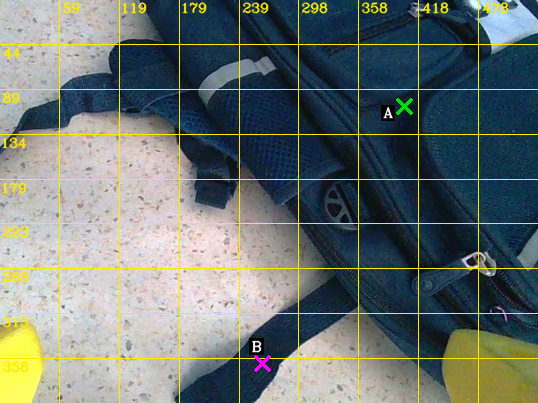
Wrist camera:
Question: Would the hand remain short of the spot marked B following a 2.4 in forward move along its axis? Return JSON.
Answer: {"value": true}

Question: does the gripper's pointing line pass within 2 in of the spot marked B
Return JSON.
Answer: {"value": false}

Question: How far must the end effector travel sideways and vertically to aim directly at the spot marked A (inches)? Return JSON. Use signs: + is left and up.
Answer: {"left_in": -3.9, "up_in": 0.4}

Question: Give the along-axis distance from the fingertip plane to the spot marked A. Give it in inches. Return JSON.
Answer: {"value_in": 7.2}

